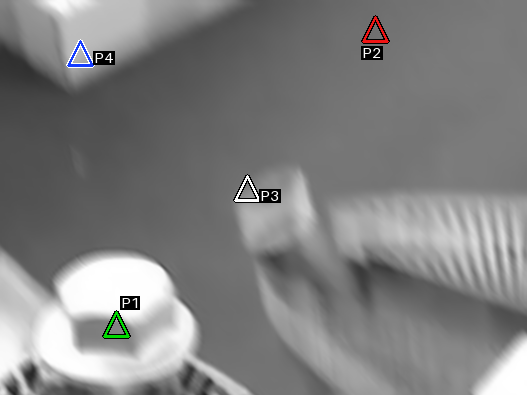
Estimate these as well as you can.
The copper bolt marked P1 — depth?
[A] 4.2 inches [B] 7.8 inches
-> A
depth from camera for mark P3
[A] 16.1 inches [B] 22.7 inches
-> A
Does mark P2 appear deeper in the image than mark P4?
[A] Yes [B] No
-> A
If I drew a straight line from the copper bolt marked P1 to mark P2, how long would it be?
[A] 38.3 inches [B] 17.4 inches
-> B
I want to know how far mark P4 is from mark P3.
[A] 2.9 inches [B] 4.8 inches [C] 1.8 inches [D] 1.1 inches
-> B
